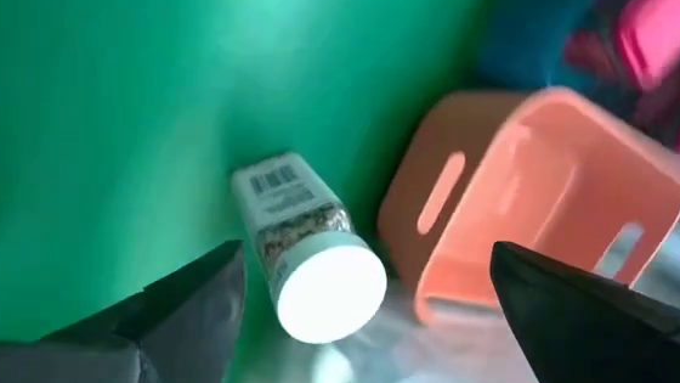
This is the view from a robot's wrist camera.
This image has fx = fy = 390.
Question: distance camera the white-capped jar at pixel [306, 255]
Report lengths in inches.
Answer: Roughly 5.6 inches from the viewpoint.

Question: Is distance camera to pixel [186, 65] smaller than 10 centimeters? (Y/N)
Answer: N

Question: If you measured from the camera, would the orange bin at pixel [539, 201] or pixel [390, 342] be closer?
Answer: Looks like pixel [390, 342].

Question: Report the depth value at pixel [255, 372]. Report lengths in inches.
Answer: Pixel [255, 372] sits about 10.8 inches away.

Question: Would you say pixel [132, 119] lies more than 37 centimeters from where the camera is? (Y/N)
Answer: N

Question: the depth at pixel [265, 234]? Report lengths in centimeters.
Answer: Roughly 16.2 centimeters.

